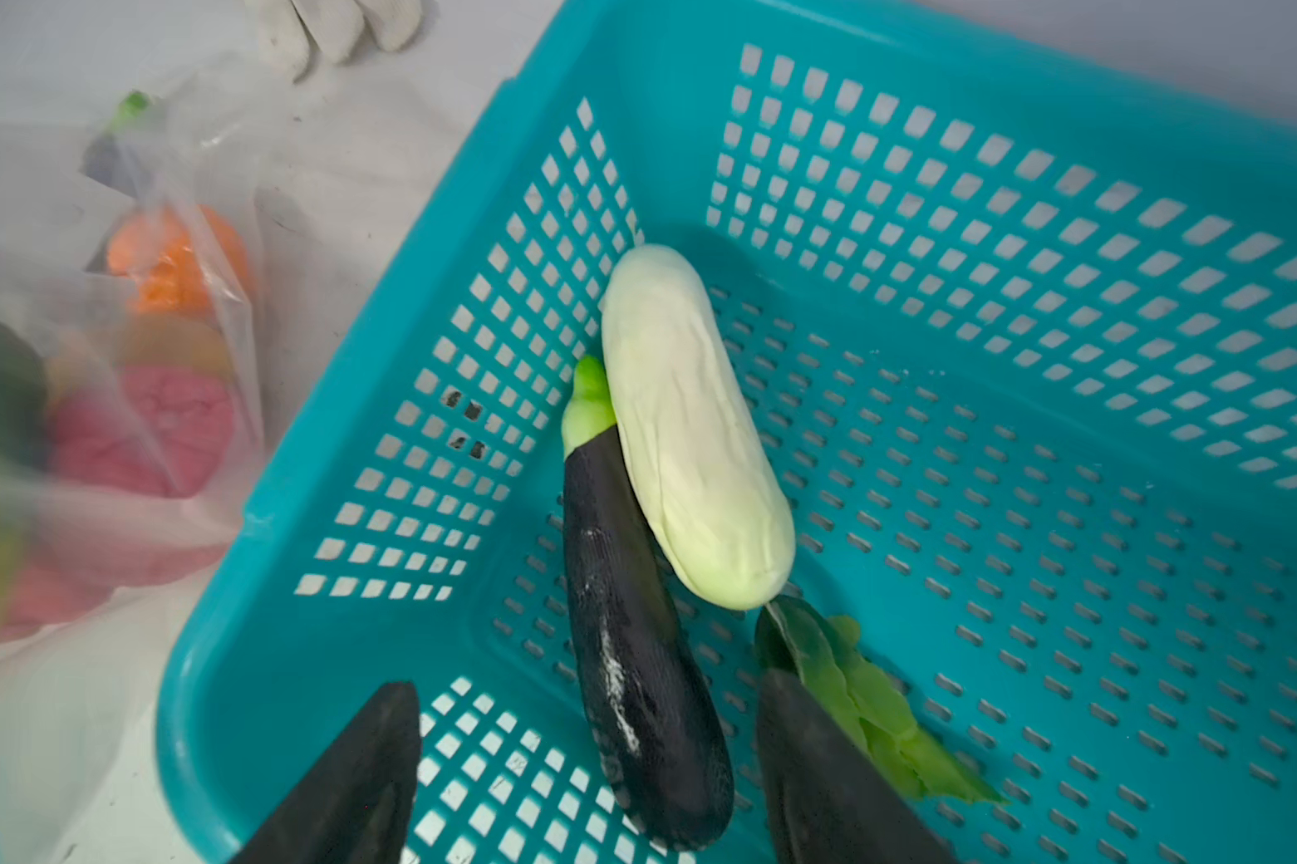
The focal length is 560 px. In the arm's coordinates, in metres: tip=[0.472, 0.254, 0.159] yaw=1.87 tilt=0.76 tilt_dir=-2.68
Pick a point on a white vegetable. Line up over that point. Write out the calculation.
White vegetable: pixel (709, 495)
Where the gripper would land: (620, 633)
Offset right in the picture ≈ 0.031 m
Offset up in the picture ≈ 0.042 m
Picture right, in the arm's axes = (cos(yaw), sin(yaw)) = (cos(1.87), sin(1.87)) = (-0.295, 0.956)
Picture up, in the arm's axes = (-sin(yaw), cos(yaw)) = (-0.956, -0.295)
Move = offset right * picture right + offset up * picture up = 0.031 * (-0.295, 0.956) + 0.042 * (-0.956, -0.295) = (-0.049, 0.017) m
Goal = tip + move = (0.472, 0.254) + (-0.049, 0.017) = (0.423, 0.271) m
Distance to move = sqrt((-0.049)^2 + 0.017^2) = 0.052 m
Lined up before moving (within 0.02 m)? 0.052 >= 0.02, so no
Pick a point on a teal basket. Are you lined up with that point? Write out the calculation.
Teal basket: pixel (1048, 287)
Where the gripper would land: (620, 633)
Offset right in the picture ≈ 0.141 m
Offset up in the picture ≈ 0.101 m
Picture right, in the arm's axes = (cos(yaw), sin(yaw)) = (cos(1.87), sin(1.87)) = (-0.295, 0.956)
Picture up, in the arm's axes = (-sin(yaw), cos(yaw)) = (-0.956, -0.295)
Move = offset right * picture right + offset up * picture up = 0.141 * (-0.295, 0.956) + 0.101 * (-0.956, -0.295) = (-0.138, 0.105) m
Goal = tip + move = (0.472, 0.254) + (-0.138, 0.105) = (0.334, 0.359) m
Distance to move = sqrt((-0.138)^2 + 0.105^2) = 0.173 m
Lined up (within 0.02 m)? 0.173 >= 0.02, so no
